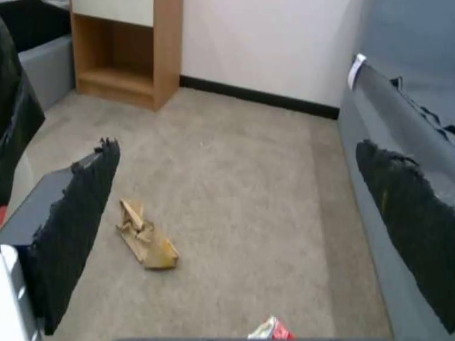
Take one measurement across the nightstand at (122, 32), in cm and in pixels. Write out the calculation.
True size: about 48.8 cm
Endpoints: (72, 32), (181, 34)
Apparent size = sqrt((181 - 72)^2 + (34 - 32)^2) = 109 px
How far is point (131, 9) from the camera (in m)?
1.164
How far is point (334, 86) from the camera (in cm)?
138.2
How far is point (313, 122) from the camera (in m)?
1.374
